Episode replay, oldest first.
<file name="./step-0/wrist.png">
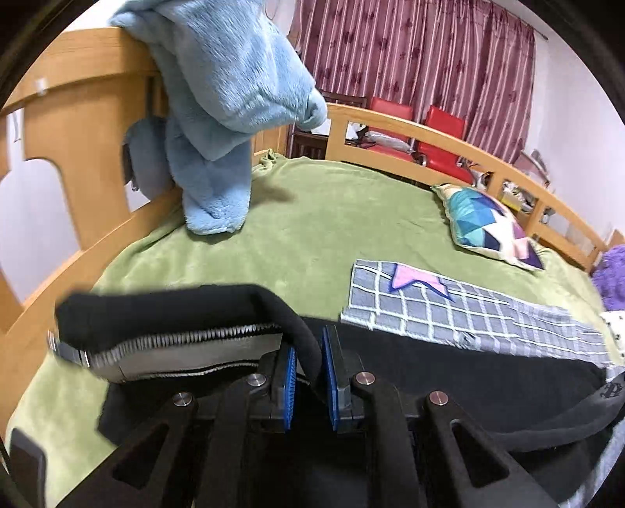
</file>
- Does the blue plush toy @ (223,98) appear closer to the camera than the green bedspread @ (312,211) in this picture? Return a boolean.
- true
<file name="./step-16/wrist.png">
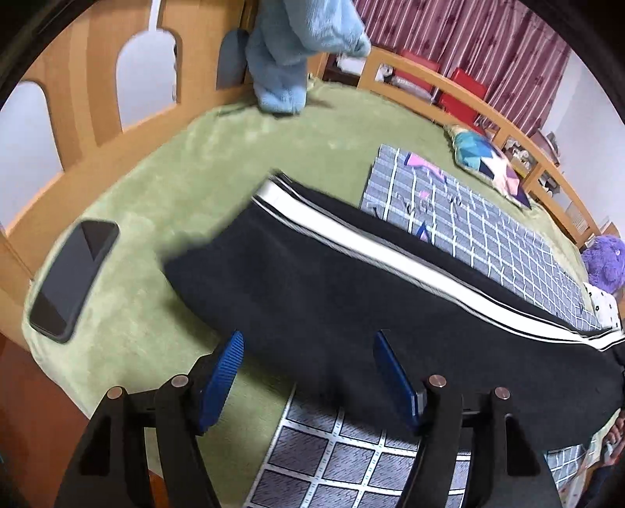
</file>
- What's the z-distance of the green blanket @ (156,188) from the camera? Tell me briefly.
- Maybe 25.7 cm.
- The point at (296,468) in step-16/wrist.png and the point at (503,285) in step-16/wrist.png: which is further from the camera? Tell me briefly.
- The point at (503,285) in step-16/wrist.png lies farther out.
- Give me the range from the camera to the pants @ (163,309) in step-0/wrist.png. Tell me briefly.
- I'd estimate 13.2 cm.
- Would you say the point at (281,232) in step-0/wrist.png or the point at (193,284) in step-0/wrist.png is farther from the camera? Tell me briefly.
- The point at (281,232) in step-0/wrist.png is more distant.
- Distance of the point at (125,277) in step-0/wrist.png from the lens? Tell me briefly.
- Roughly 27.3 cm.
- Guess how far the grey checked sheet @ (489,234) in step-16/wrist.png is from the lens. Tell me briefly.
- About 38.0 cm.
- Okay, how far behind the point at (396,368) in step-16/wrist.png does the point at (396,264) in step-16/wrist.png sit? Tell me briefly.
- I'd say 18.1 cm.
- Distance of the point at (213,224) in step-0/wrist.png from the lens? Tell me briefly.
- Close to 38.0 cm.
